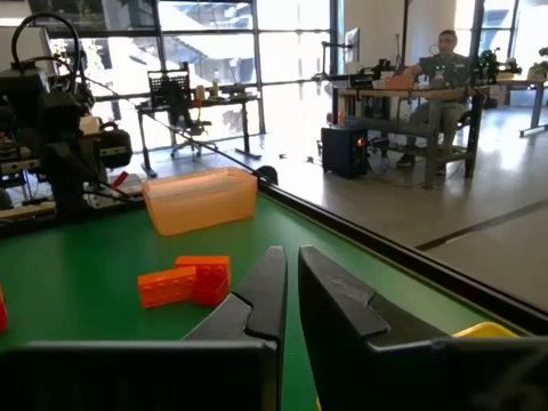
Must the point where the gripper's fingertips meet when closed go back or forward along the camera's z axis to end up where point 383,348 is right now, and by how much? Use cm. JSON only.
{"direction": "back", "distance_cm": 5.5}

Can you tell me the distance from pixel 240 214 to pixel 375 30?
4521 mm

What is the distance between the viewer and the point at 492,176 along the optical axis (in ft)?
11.931

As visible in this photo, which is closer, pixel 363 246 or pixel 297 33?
pixel 363 246

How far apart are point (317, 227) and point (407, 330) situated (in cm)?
53.9

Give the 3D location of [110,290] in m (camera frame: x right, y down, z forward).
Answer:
(-0.200, 0.103, 0.447)

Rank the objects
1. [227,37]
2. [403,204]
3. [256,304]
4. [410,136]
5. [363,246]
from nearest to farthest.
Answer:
[256,304], [363,246], [403,204], [410,136], [227,37]

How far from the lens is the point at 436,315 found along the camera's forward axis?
0.376 metres

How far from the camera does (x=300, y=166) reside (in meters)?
4.409

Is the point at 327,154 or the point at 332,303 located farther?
the point at 327,154

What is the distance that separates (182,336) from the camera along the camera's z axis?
36.4cm

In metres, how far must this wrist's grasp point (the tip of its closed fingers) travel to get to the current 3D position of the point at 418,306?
0.327

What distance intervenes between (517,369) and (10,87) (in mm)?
627

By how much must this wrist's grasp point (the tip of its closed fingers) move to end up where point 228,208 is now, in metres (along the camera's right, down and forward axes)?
(-0.083, -0.013, 0.513)

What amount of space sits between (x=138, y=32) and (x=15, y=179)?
428.5 centimetres

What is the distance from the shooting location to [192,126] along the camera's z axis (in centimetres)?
455.0

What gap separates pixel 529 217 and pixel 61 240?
3084 millimetres

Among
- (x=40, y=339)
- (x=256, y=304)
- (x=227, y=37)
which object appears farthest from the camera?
(x=227, y=37)

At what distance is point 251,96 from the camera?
4.728m

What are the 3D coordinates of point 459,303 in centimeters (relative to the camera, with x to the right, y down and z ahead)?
(19.3, 10.2, 39.3)

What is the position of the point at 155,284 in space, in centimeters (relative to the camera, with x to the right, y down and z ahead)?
(-13.0, 8.7, 40.7)

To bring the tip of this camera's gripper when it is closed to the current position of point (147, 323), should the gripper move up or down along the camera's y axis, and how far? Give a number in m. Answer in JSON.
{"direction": "down", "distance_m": 0.105}

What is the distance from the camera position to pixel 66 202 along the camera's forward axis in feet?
2.154

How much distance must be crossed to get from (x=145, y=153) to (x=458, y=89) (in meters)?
3.288

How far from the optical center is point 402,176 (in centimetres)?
379.3

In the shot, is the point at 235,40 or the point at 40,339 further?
the point at 235,40

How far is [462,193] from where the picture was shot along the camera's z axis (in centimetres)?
326.9
